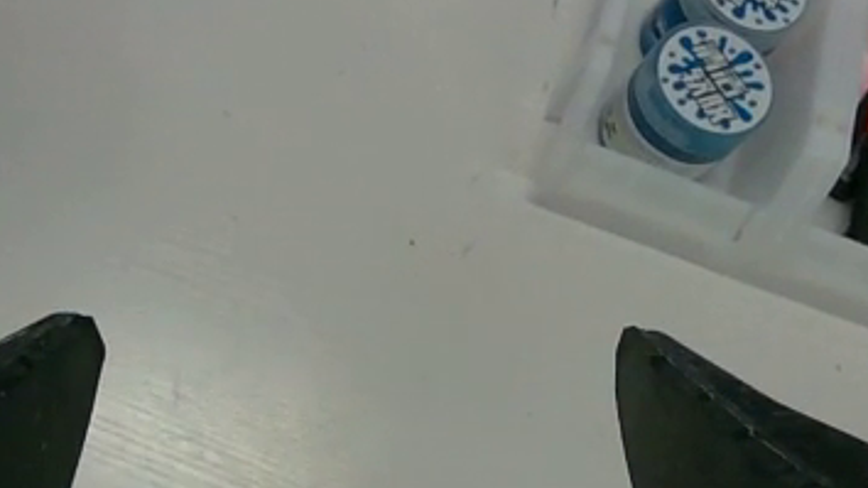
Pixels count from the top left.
Query: Sideways, where's the tray at (685, 197) compared to the fingertips?
Result: Right 14.8 cm.
Query: Report the distance the tray at (685, 197) lies ahead of the fingertips along the gripper's heading.
Result: 23.1 cm.
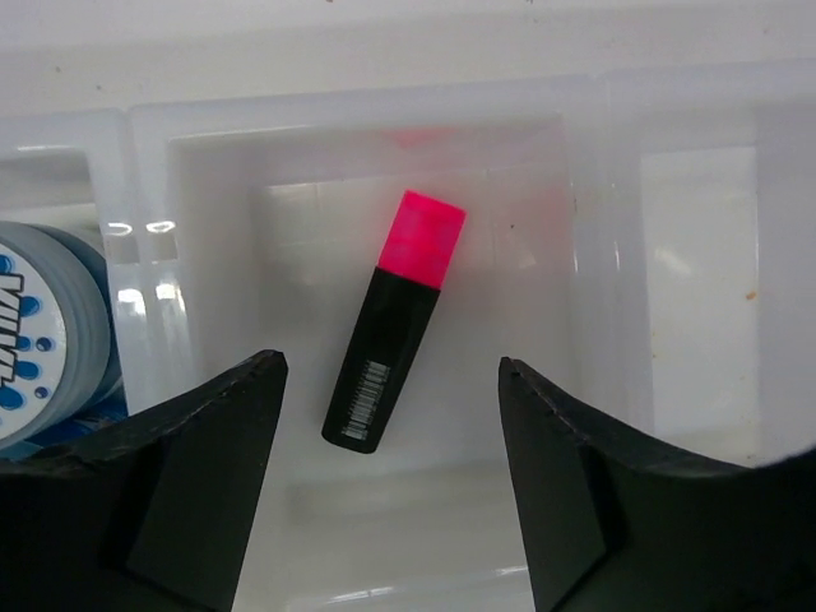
Query: Sideways, where's the blue-and-white disc at (38, 338) compared to the fingertips?
Result: Left 9.1 cm.
Query: Report the distance the pink-capped black marker at (389, 338) lies ahead of the fingertips along the gripper's heading.
Result: 3.3 cm.
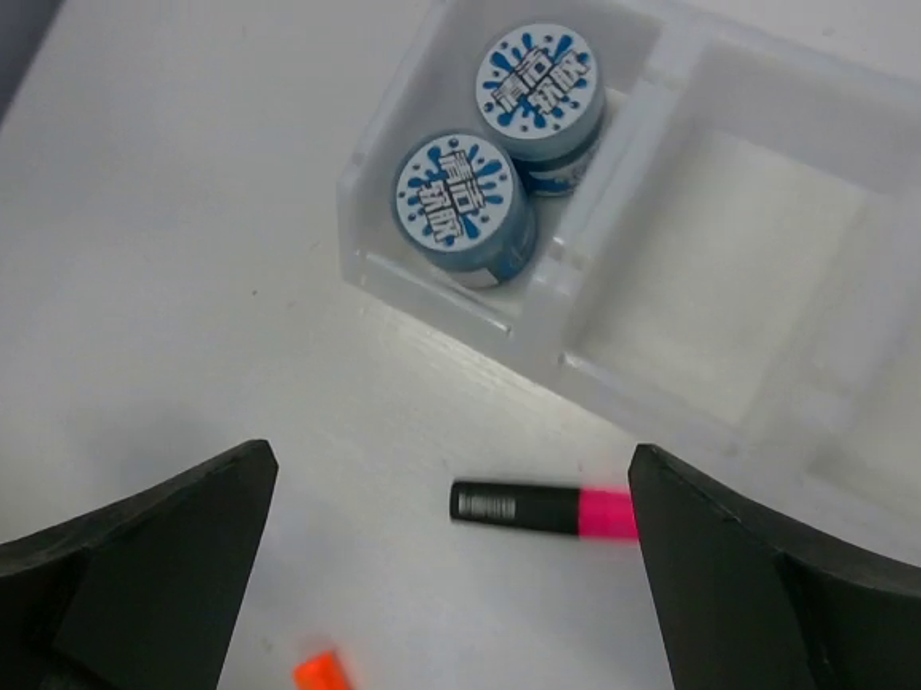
Query: Sideways, where's the tray at (646, 152) compared to the fingertips?
Result: Right 8.0 cm.
Query: Report the distance the disc at (459, 193) lies ahead of the fingertips along the gripper's heading.
Result: 17.8 cm.
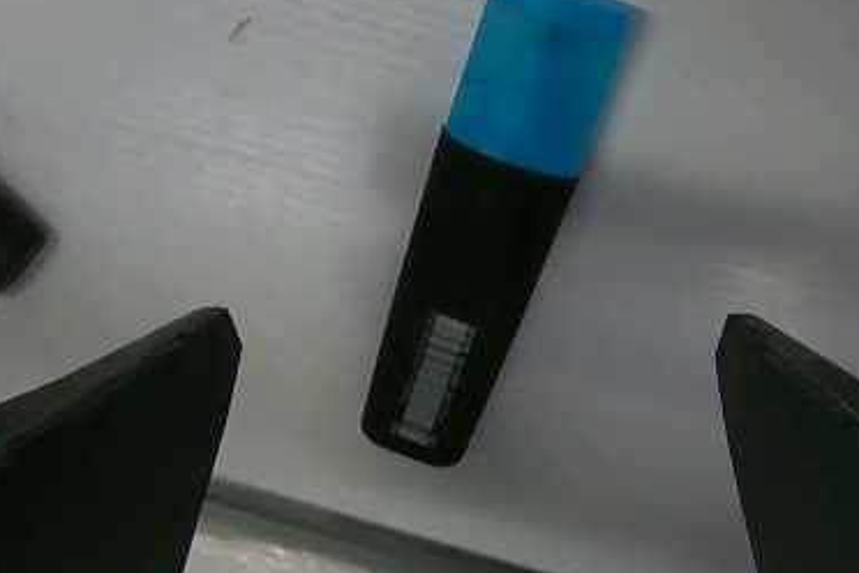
Query: Sideways, where's the blue-capped marker at (499, 216) compared to the fingertips?
Result: Right 0.4 cm.
Query: Report the distance the blue-capped marker at (499, 216) lies ahead of the fingertips along the gripper's heading.
Result: 2.8 cm.
